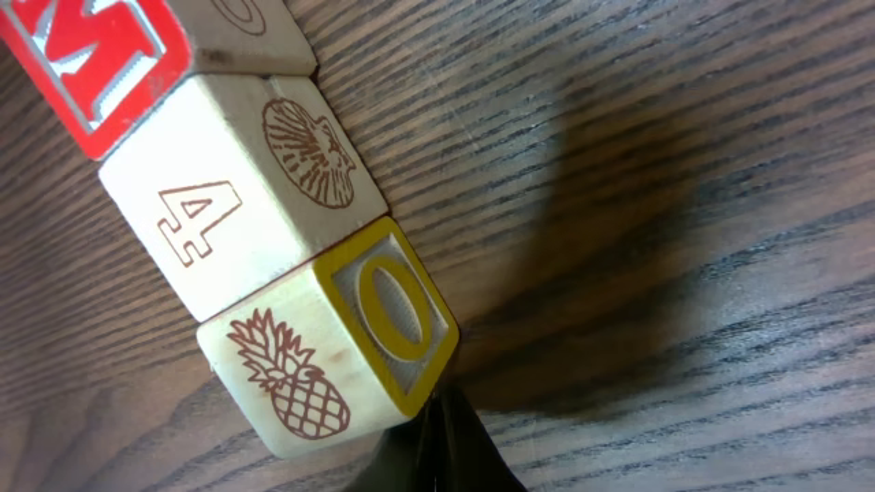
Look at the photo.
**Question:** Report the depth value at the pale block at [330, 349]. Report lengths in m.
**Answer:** Roughly 0.067 m from the viewpoint.

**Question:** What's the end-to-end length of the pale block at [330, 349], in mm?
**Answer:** It comes to about 41 mm.

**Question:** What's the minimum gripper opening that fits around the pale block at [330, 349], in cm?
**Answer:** That'd be about 2.8 cm.

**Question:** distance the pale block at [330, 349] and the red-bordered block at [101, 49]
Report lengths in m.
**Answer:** About 0.056 m, straight-line.

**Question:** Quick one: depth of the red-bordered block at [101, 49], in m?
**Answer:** That's 0.065 m.

